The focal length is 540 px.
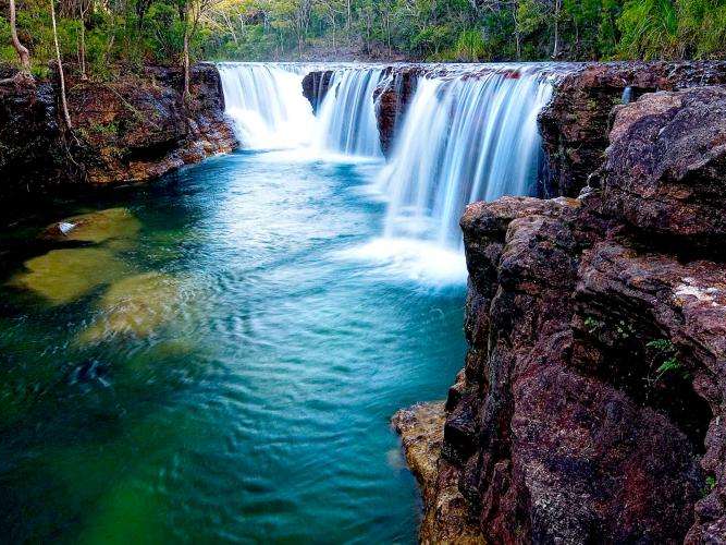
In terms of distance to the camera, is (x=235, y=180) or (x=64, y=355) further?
(x=235, y=180)

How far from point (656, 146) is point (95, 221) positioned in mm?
14600

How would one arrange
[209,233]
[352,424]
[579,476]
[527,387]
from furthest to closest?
1. [209,233]
2. [352,424]
3. [527,387]
4. [579,476]

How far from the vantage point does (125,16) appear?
74.5 ft

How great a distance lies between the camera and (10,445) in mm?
6740

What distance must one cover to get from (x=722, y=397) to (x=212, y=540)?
16.1 ft

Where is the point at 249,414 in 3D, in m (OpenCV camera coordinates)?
(-1.58, 1.98, 7.41)

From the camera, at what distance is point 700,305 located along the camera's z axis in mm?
2851

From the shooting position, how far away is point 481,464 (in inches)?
173

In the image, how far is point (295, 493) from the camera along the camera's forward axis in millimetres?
6067

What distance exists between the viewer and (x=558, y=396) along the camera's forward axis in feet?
11.7

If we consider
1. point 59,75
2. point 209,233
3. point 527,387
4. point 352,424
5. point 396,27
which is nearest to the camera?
point 527,387

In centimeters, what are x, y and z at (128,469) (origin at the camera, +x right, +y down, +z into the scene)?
(-285, 239, 641)

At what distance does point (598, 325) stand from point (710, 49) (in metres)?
13.5

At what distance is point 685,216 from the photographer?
3391 mm

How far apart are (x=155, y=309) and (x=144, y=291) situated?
861 mm

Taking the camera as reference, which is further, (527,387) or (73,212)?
(73,212)

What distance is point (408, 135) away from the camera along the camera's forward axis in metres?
17.8

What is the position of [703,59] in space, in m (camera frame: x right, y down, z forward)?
(8.29, -5.19, 13.42)

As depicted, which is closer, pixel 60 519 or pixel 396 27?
pixel 60 519

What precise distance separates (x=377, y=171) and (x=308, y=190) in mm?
3664

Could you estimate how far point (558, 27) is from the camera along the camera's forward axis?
97.7 ft

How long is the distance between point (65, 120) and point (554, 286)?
18932 mm
